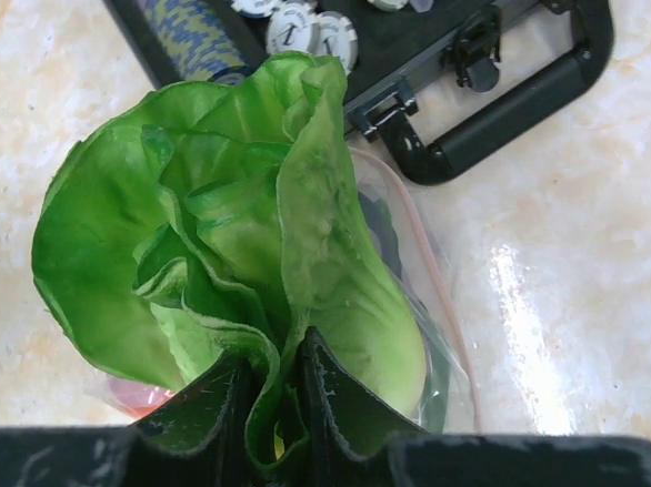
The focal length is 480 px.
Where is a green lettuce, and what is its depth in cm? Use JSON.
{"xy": [204, 249], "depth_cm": 12.9}
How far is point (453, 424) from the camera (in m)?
0.29
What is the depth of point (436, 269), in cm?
30.1
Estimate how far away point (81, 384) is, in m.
0.35
